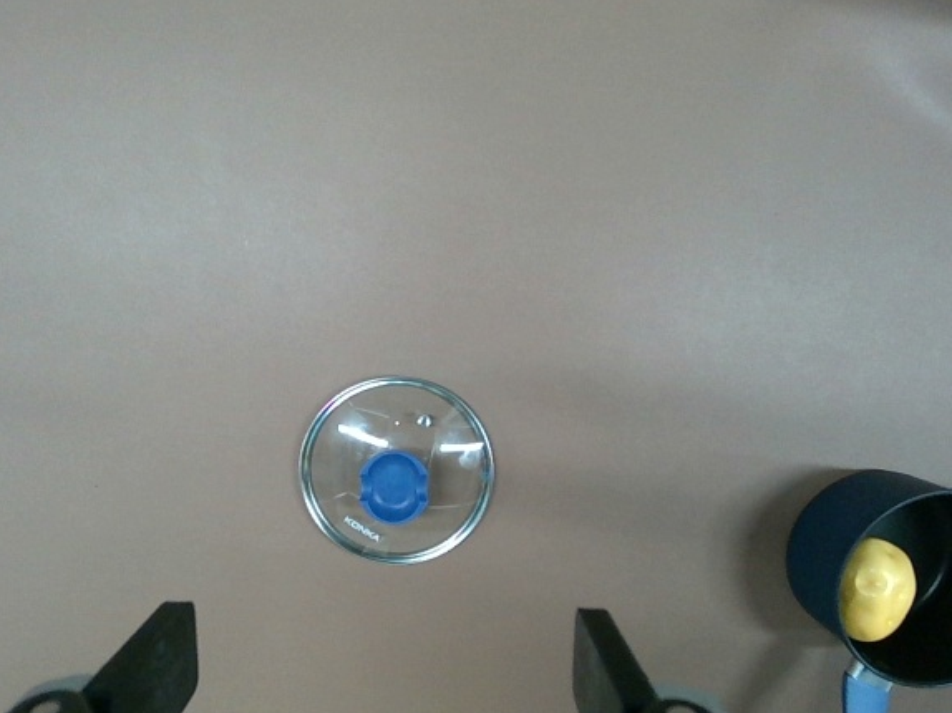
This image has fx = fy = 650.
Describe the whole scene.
A round glass lid with a blue knob lies on a plain greyish-beige surface. At the lower right, partly cut off by the edge of the photo, is a dark blue pot with a light blue handle and a rounded yellow object inside. Two dark gripper fingers reach in from the bottom edge.
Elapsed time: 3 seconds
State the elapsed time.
The elapsed time is 3 seconds.
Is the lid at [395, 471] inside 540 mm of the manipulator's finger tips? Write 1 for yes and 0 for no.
1
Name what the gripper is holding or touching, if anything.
Nothing
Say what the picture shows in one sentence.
A gripper's view of a plain surface with a clear glass lid and a dark pot that has a yellow object in it.
